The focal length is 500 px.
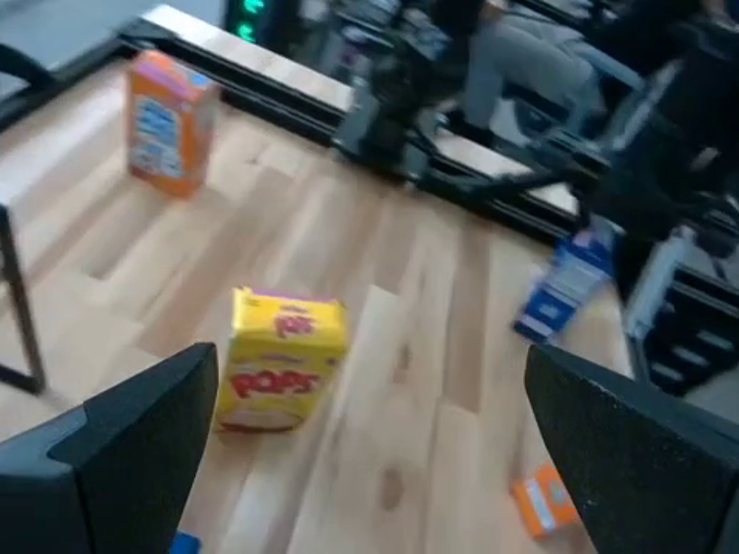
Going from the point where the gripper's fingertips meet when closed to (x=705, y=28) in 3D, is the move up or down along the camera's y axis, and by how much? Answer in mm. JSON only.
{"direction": "up", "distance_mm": 202}

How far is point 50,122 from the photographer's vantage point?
513 mm

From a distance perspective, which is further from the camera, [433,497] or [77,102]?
[77,102]

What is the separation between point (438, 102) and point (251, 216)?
259 millimetres

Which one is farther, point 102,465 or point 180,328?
point 180,328

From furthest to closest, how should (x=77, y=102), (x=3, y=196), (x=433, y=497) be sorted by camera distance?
(x=77, y=102) > (x=3, y=196) > (x=433, y=497)

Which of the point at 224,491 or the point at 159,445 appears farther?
the point at 224,491

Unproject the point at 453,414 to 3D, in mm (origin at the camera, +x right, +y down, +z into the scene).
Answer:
(76, 126, 461)

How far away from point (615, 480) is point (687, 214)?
0.420 m

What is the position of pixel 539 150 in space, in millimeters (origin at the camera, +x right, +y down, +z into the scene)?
(156, -117, 472)

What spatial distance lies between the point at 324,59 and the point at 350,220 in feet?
7.075

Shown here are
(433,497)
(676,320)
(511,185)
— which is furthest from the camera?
(676,320)

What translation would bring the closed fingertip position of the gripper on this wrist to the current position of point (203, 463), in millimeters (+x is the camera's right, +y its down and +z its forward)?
(-122, 115, 241)

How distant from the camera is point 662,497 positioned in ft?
0.235

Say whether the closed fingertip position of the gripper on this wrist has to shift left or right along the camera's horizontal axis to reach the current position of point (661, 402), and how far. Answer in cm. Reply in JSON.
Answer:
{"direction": "right", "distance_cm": 4.3}

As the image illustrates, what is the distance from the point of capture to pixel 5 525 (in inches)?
1.78

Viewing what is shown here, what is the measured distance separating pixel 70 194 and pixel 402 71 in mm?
381

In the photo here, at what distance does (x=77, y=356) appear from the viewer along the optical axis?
0.365 metres

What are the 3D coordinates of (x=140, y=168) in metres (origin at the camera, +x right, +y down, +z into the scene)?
(-0.236, -0.112, 0.498)

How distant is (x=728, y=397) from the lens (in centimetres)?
217.0

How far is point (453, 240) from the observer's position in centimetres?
63.3

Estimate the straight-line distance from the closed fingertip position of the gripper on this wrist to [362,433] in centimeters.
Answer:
32.4

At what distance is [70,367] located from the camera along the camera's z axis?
0.358 m

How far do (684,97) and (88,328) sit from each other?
1.621ft

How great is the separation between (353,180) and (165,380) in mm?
575

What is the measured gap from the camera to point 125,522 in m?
0.067

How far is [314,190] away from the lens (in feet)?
1.969
